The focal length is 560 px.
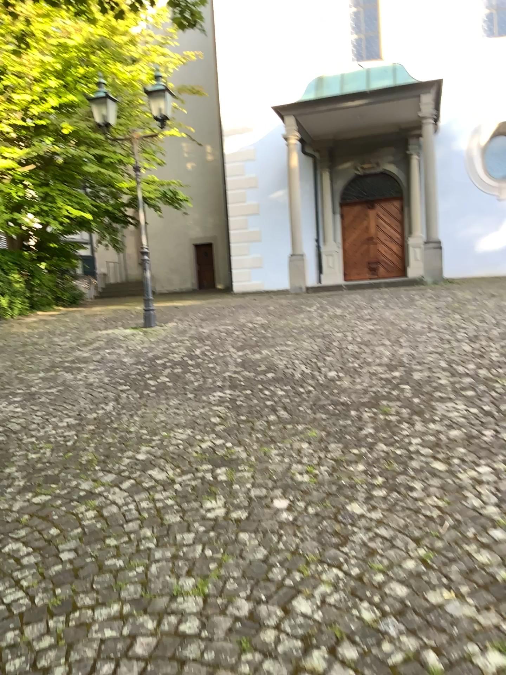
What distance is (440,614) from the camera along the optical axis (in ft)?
5.60

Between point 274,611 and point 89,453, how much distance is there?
6.41 ft

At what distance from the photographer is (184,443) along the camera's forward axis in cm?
345

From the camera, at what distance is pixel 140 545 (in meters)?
2.30

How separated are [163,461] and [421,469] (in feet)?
4.62

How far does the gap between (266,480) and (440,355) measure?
2433 mm

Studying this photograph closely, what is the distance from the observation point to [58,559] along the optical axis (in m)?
2.26

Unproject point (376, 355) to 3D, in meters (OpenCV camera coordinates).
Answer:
(1.09, 0.23, 4.90)

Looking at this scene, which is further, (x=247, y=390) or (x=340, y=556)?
(x=247, y=390)

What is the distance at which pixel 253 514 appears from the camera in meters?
2.46

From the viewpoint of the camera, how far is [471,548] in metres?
2.04

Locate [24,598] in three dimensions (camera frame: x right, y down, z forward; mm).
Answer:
(-819, 963, 2014)

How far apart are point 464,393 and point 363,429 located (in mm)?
878

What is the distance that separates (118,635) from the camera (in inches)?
69.0

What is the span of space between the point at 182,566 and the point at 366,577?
2.24 feet

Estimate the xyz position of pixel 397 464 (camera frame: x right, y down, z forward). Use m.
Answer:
(0.73, 0.67, 2.80)

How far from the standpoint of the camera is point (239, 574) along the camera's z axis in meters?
2.02

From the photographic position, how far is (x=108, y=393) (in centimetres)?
487

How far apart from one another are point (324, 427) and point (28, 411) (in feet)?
7.91
